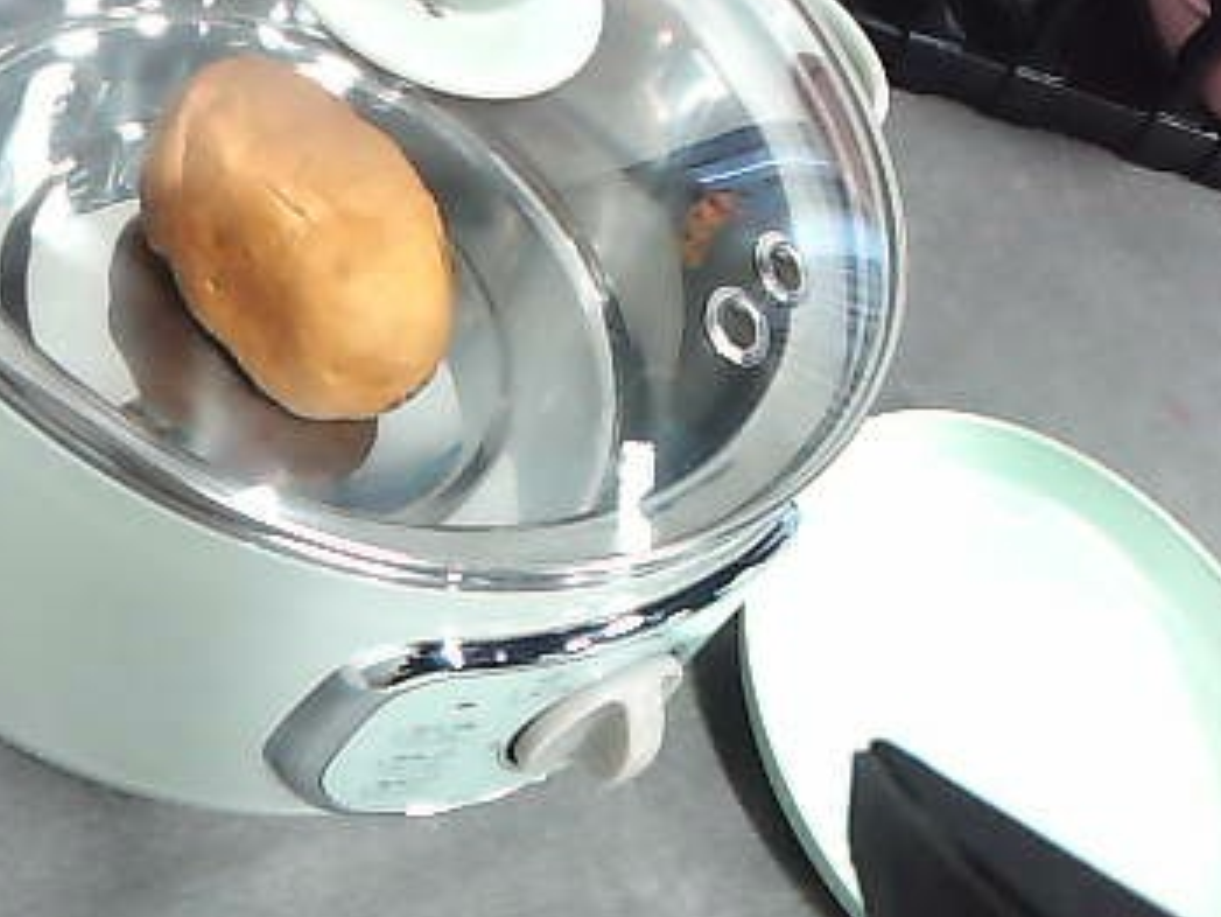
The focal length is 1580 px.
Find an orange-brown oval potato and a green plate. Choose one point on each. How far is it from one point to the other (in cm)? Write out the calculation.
Orange-brown oval potato: at (292, 218), depth ≈ 35.4 cm
Green plate: at (984, 603), depth ≈ 50.8 cm
Gap across the image ≈ 23.5 cm
Depth gap = 50.8 - 35.4 = 15.4 cm
Straight-line distance = √(gap across the image² + depth gap²) = √(23.5² + 15.4²) = 28.1 cm
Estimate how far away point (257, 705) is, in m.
0.301
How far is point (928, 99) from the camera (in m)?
0.649
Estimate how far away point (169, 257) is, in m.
0.386
